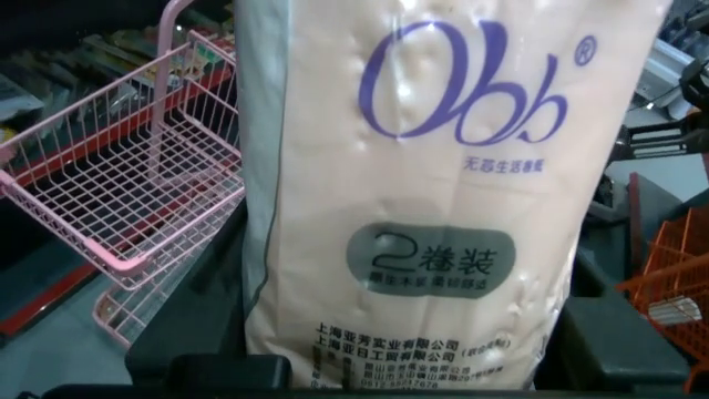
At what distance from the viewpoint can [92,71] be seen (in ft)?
3.008

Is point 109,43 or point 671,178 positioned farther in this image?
point 671,178

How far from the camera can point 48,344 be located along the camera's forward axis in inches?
39.37

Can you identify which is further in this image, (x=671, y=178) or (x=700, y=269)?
(x=671, y=178)

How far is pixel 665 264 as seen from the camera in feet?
3.615

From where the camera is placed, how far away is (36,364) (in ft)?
3.174

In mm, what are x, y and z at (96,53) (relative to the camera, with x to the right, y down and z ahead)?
(-675, -400, 961)

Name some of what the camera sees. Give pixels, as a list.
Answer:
- cart (111, 190)

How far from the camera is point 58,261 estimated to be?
1053mm

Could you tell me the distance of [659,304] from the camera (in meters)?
1.046

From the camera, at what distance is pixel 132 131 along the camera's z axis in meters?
0.977

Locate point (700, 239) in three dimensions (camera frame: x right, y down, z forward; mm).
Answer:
(1106, 114, 1127)

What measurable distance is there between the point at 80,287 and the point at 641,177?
2.786 meters

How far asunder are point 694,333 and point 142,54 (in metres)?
1.752

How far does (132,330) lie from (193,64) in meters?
0.789

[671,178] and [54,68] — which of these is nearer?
[54,68]

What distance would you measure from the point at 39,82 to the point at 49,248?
0.501 metres

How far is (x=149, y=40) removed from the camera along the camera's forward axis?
3.430 ft
